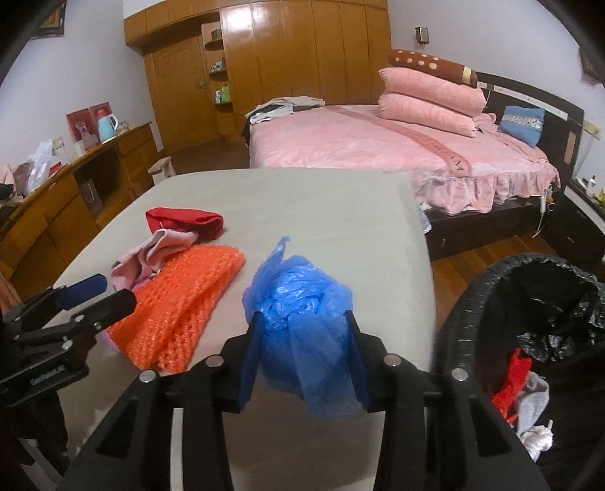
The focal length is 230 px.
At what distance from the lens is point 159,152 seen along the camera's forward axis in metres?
2.921

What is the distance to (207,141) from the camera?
10.373ft

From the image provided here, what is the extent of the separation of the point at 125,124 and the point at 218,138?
74.27 inches

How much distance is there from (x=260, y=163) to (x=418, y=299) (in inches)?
24.84

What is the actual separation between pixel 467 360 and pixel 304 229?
22.3cm

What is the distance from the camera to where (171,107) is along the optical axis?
2615 millimetres

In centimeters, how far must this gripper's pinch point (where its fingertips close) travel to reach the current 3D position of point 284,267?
3.3

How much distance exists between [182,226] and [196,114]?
369.6 cm

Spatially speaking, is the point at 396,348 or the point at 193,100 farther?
the point at 193,100

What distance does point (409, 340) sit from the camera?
0.164 metres

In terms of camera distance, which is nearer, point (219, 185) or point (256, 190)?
point (256, 190)

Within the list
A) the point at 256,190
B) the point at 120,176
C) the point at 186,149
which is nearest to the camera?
the point at 256,190

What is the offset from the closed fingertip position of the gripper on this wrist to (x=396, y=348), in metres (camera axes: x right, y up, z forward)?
(0.071, -0.033, 0.030)

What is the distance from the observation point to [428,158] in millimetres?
640

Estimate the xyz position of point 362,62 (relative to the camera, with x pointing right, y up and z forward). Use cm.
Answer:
(83.5, 276.3, 233.2)

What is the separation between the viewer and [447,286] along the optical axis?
788 mm

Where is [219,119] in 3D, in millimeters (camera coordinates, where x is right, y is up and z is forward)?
(-1190, 1964, 2728)

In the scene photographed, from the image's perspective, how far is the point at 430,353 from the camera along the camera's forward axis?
15.8cm

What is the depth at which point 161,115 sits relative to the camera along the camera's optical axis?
264.7cm

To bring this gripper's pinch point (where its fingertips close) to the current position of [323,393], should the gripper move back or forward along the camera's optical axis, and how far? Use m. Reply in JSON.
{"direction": "back", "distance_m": 0.033}

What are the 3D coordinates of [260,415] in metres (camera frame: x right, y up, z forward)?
(-0.029, -0.106, 0.129)

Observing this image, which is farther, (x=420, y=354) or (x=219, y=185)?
(x=219, y=185)

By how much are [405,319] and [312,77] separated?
333.8 cm

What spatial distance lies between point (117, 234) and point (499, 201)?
4.304ft

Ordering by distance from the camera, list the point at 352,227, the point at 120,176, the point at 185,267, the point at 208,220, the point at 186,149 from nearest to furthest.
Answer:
the point at 185,267
the point at 208,220
the point at 352,227
the point at 120,176
the point at 186,149

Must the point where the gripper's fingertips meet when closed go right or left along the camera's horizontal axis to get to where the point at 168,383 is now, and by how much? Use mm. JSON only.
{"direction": "left", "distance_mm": 50}

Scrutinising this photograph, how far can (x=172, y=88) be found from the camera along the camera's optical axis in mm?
2418
